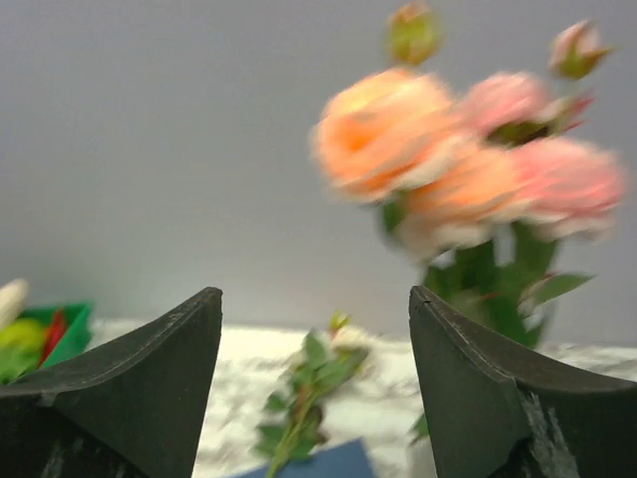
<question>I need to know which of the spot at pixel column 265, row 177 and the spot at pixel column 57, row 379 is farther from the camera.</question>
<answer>spot at pixel column 265, row 177</answer>
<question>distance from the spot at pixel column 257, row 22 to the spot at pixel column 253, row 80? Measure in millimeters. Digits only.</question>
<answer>66</answer>
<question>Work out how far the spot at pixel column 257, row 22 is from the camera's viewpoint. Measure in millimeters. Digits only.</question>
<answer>495</answer>
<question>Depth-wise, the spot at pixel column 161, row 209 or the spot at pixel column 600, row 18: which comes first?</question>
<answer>spot at pixel column 600, row 18</answer>
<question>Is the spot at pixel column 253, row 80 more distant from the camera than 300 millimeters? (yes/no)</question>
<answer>Yes</answer>
